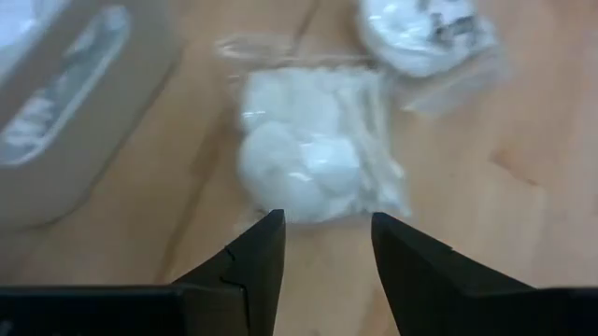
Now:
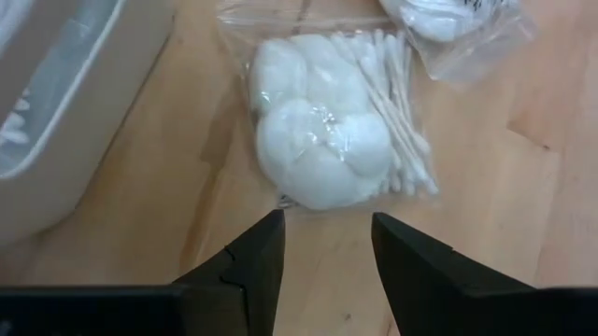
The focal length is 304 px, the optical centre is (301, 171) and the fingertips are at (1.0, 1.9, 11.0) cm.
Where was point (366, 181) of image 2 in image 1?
[337, 200]
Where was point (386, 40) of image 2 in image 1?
[365, 75]
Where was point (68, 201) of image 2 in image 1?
[67, 200]
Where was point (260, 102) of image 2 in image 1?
[244, 123]
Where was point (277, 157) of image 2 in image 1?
[256, 173]
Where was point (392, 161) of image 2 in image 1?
[362, 183]
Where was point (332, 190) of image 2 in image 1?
[305, 206]
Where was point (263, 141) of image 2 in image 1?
[244, 158]
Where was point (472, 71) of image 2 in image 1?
[448, 103]
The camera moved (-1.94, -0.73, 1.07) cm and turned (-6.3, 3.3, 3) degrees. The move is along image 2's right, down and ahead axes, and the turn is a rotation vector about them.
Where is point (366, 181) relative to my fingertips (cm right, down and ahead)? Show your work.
Same point in image 1: (337, 200)
Lens distortion: small
Without the rotation = (337, 200) rotated by (6.3, -3.3, -3) degrees = (320, 165)
Shift in x = 320 - 366 = -46 px
Pixels from centre = 320 - 301 = 19 px
Depth = (focal length × move right - pixels from centre × move ahead) / shift = (304 × (-1.94) - 19 × 1.07) / (-46) = (-589.76 - 20.33) / (-46) = -610.09 / (-46) = 13.3 cm
Right of the camera = (x - centre x) × depth / focal length = (366 - 301) × 13.3 / 304 = 2.8 cm
Down from the camera = (y - centre y) × depth / focal length = (181 - 171) × 13.3 / 304 = 0.4 cm
From the fingertips = (right, down, depth) - fingertips = (2.8, 0.4, 13.3) - (1.0, 1.9, 11.0) = (1.8, -1.5, 2.3) cm
Would closing now pinch that exact spot? no
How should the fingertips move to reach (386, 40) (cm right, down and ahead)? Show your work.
Same point in image 1: (365, 75)
Lens distortion: small
Without the rotation = (365, 75) rotated by (6.3, -3.3, -3) degrees = (343, 35)
Shift in x = 343 - 386 = -43 px
Pixels from centre = 343 - 301 = 42 px
Depth = (focal length × move right - pixels from centre × move ahead) / shift = (304 × (-1.94) - 42 × 1.07) / (-43) = (-589.76 - 44.94) / (-43) = -634.7 / (-43) = 14.8 cm
Right of the camera = (x - centre x) × depth / focal length = (386 - 301) × 14.8 / 304 = 4.1 cm
Down from the camera = (y - centre y) × depth / focal length = (40 - 171) × 14.8 / 304 = -6.4 cm
From the fingertips = (right, down, depth) - fingertips = (4.1, -6.4, 14.8) - (1.0, 1.9, 11.0) = (3.1, -8.3, 3.8) cm
Would closing now pinch that exact spot? no
